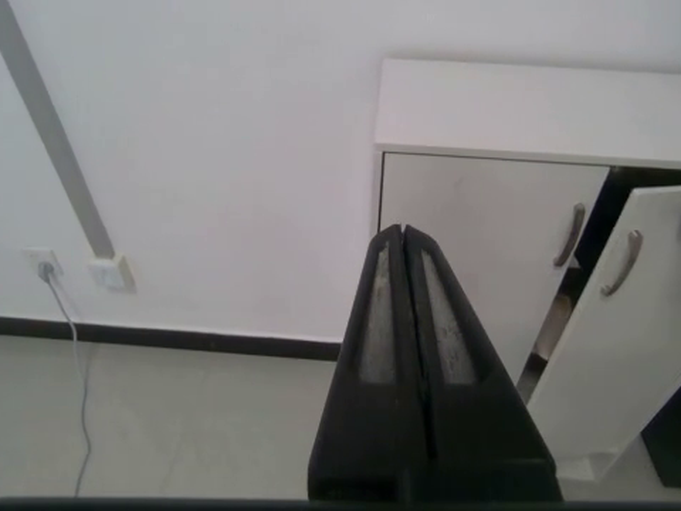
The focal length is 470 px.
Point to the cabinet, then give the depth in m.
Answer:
(551, 107), 0.527 m

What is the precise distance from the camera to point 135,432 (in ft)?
3.308

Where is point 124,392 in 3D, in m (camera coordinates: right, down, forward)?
(-0.486, 0.308, 1.070)

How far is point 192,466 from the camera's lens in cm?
95.7

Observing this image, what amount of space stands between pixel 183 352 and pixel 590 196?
960 millimetres

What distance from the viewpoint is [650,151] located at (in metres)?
0.455

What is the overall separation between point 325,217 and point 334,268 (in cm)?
12.8

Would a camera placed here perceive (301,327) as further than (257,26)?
Yes

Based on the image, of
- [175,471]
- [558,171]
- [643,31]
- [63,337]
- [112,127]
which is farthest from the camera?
[63,337]

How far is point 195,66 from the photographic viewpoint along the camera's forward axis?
0.691 m

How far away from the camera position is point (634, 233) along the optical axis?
46.0cm

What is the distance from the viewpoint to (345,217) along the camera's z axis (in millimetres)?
847

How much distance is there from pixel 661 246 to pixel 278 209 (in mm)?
589

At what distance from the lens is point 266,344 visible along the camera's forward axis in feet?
3.616

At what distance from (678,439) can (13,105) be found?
1284mm

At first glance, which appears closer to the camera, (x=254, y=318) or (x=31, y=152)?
(x=31, y=152)

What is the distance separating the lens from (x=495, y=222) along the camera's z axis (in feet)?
1.660

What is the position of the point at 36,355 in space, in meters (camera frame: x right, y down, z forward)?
(-0.719, 0.237, 1.135)
